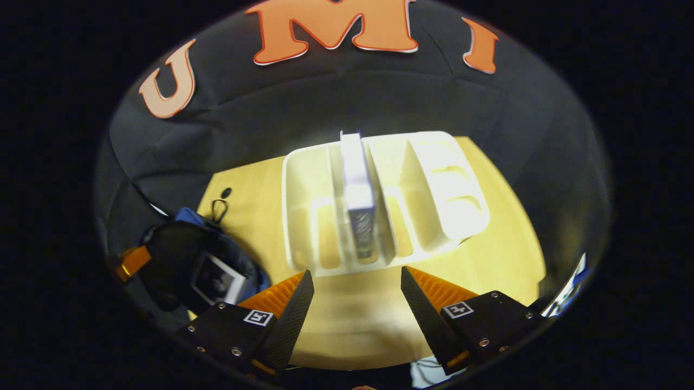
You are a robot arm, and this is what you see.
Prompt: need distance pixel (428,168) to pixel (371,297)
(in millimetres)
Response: 311 mm

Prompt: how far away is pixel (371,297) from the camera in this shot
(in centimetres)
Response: 30.6 cm

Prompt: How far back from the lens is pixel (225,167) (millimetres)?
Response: 594 mm

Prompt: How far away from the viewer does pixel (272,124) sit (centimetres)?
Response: 43.3 cm

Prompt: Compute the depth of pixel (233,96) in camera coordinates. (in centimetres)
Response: 29.6 cm

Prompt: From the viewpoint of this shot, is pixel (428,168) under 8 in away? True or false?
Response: false

